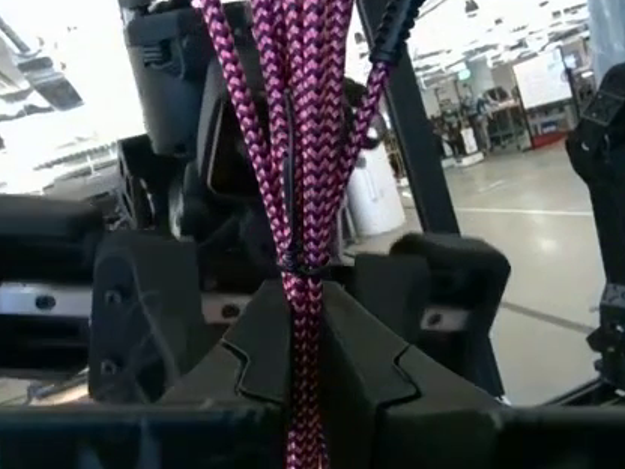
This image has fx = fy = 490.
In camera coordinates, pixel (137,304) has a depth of 5.6 inches.
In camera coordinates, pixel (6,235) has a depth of 5.3 inches.
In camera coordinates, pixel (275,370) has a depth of 2.6 inches.
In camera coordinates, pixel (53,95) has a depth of 180.7 inches.
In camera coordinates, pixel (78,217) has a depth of 5.6 inches.
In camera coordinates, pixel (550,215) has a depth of 181.8 inches.
